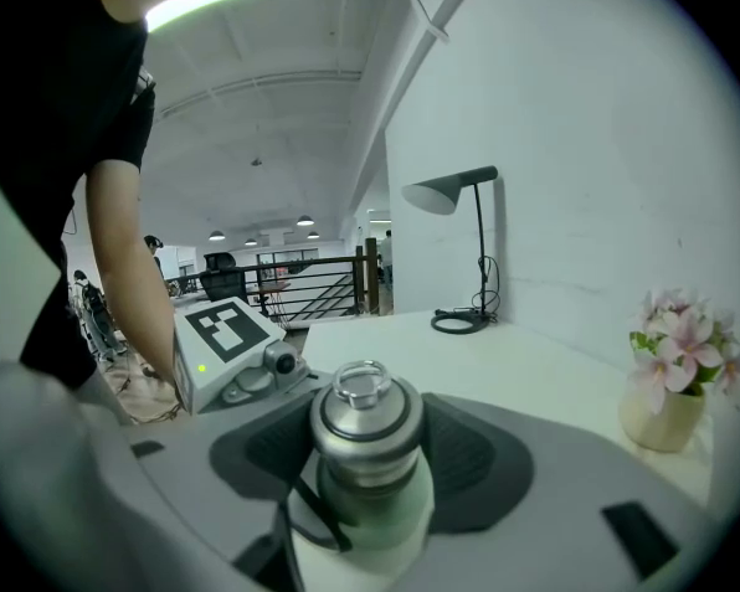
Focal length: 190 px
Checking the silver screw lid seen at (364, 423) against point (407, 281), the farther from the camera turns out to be point (407, 281).
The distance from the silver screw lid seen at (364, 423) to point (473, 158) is 84 centimetres.
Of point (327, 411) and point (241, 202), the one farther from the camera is point (241, 202).
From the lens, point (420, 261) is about 112 centimetres away.
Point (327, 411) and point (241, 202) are 606 centimetres apart.
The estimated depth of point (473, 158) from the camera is 56 centimetres.
